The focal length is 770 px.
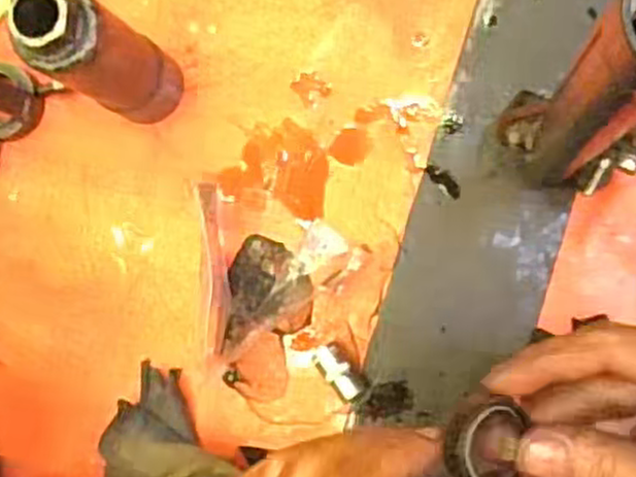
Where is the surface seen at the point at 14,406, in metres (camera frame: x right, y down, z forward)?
(-0.215, 0.120, 0.570)

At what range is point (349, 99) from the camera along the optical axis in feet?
1.768

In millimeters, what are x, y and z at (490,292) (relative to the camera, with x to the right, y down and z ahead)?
(117, 36, 515)

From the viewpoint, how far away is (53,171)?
572 millimetres

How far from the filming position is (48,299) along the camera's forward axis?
0.569 meters

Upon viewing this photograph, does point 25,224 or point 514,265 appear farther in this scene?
point 25,224

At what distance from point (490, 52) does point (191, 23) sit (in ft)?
0.696

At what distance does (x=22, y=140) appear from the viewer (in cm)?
57.4

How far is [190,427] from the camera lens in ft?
1.760

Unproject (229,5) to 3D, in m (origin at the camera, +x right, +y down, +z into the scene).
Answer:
(-0.061, -0.165, 0.557)

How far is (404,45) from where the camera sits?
0.532m

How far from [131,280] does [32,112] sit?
0.141 metres

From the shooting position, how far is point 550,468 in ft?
0.877

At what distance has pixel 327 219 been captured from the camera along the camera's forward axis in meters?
0.534

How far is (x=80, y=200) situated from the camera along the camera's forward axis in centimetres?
56.9

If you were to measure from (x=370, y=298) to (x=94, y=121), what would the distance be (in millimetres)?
236

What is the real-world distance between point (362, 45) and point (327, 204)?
11.3cm

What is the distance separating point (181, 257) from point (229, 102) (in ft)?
0.372

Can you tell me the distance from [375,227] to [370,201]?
1.8 cm
